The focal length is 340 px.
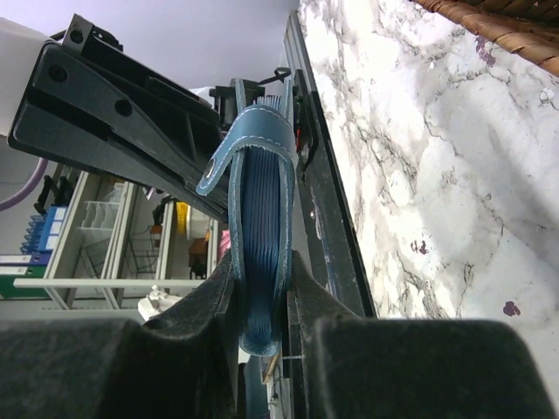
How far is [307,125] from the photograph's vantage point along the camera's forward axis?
52.8cm

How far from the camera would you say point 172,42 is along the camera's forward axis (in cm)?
74.6

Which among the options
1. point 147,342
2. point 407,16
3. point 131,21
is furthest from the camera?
point 131,21

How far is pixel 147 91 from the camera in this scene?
0.196 m

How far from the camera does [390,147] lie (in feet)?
0.978

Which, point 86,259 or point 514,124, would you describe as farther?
point 86,259

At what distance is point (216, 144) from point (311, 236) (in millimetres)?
313

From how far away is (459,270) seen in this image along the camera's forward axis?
21.0cm

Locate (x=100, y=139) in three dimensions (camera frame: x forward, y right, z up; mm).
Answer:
(176, -94, 38)

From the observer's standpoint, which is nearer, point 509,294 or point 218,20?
point 509,294

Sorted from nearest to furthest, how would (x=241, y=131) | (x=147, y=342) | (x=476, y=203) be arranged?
(x=147, y=342), (x=241, y=131), (x=476, y=203)

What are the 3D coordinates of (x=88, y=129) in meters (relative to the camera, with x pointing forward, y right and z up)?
(0.177, -0.101, 0.043)

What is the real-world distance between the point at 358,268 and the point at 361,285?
0.057 feet

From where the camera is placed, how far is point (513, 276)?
17.3 cm

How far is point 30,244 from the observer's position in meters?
2.190

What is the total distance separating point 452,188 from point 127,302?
8.497 feet

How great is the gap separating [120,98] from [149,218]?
8.219ft

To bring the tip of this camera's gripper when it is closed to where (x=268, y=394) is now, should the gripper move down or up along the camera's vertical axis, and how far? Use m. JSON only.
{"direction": "down", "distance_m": 0.404}

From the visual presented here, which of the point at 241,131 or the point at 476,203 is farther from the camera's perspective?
the point at 476,203

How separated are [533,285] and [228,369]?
0.157 metres

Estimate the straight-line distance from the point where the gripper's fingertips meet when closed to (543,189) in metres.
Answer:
0.132

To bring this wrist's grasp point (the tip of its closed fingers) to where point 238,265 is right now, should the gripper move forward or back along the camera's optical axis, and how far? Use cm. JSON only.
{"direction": "back", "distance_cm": 4.0}

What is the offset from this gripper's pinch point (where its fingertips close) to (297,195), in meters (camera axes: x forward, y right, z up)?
(0.452, 0.032, 0.049)

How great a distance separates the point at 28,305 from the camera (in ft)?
7.449

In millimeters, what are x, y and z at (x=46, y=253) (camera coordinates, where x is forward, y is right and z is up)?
(2159, -1502, -265)

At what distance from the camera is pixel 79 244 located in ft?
7.601

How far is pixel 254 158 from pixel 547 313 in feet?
0.496
